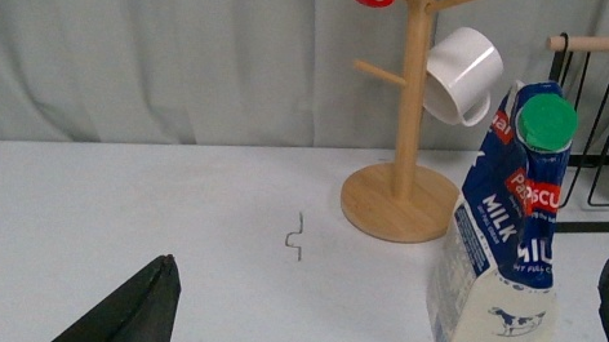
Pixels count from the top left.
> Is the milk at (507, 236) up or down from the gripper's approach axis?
down
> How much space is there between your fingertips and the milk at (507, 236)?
23.7cm
